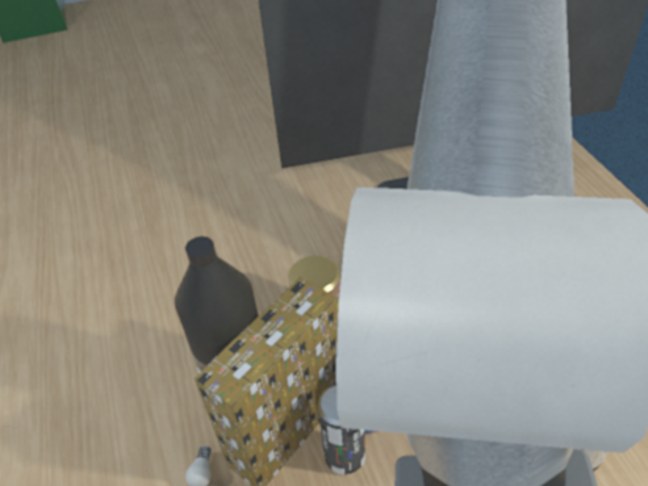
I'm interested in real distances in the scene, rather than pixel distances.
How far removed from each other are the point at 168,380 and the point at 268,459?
0.225 meters

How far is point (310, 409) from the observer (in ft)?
2.594

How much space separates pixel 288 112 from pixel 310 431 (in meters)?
0.452

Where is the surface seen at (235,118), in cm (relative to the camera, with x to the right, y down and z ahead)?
(-18.9, -26.7, 135.8)

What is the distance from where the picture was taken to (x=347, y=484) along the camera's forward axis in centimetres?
77.5

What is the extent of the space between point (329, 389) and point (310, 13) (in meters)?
0.480

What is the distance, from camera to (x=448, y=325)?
22.3cm

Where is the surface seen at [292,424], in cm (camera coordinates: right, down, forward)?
(-3.9, 22.4, 76.4)

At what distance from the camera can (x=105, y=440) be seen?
2.747 ft

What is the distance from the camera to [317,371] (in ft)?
2.485

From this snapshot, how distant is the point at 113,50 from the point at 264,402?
1.230 meters

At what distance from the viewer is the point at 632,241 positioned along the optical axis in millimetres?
228

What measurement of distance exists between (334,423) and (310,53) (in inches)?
19.37

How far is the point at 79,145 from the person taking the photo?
132.3cm

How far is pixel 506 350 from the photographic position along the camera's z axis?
8.71 inches

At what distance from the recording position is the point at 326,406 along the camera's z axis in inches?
27.68

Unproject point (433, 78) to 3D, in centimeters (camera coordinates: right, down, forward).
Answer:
(5.9, -8.9, 34.2)
